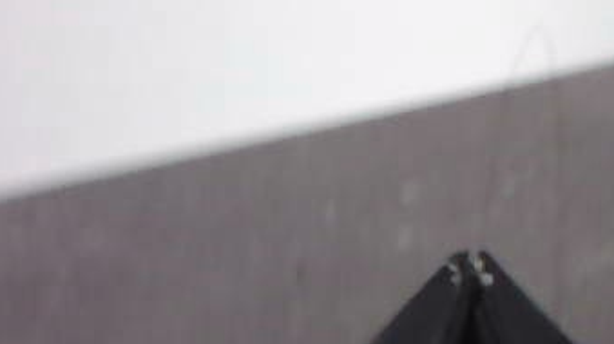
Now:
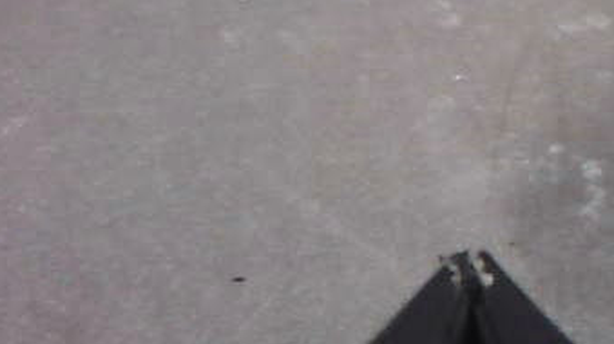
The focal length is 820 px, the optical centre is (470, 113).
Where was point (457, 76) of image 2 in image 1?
hidden
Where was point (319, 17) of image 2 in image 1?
[367, 291]
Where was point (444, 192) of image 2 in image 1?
out of view
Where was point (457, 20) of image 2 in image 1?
hidden
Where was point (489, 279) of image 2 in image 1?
on the gripper
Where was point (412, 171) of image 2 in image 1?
out of view
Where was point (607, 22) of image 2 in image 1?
out of view
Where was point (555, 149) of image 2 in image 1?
out of view
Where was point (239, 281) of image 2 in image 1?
out of view
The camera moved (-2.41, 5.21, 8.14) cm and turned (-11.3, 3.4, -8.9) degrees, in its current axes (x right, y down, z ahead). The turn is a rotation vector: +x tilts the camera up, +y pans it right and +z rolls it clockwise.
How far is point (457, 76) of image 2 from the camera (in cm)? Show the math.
Match in image 1: hidden, so can't triangulate
Depth by eye ≈ 42.5 cm
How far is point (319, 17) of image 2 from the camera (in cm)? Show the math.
Match in image 1: (367, 291)
Lens distortion: small
Corrected for the turn = (367, 291) rotated by (11.3, -3.4, 8.9) degrees = (306, 107)
Disparity in y = 107 - 17 = 90 px
Pixels from centre = 107 - 113 = -6 px
Depth = (focal length * move down - pixels from centre * move ahead) / disparity = (820 * 5.21 - (-6) * 8.14) / 90 = (4272.2 - (-48.84)) / 90 = 4321.04 / 90 = 48.0 cm
